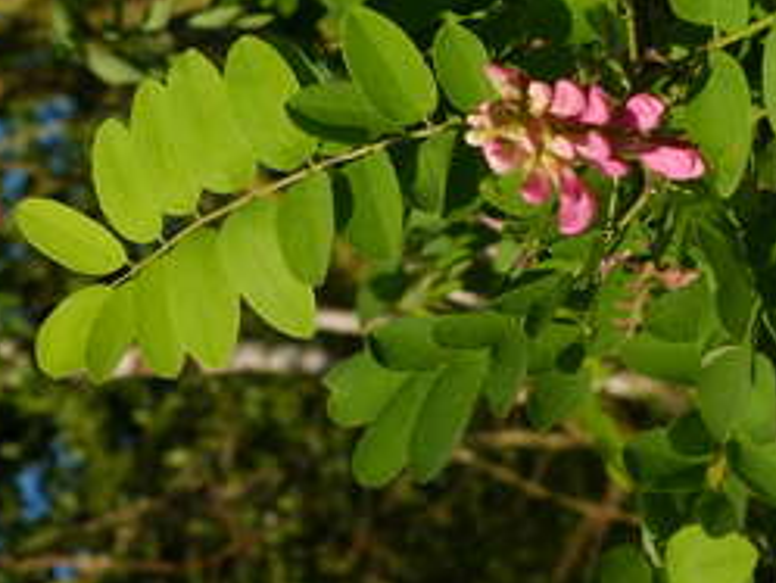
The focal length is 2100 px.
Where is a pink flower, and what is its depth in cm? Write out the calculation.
Pixel: (574, 141)
Endpoints: (469, 123), (705, 163)
Span in the image = √((705 - 469)² + (163 - 123)²) = 239 px
Actual span ≈ 5.7 cm
Distance from the camera = focal length × actual span / span in the image = 2100 × 5.7 / 239 = 50.1 cm
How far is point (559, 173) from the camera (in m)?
0.500
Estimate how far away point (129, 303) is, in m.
0.513
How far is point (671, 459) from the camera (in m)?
0.523
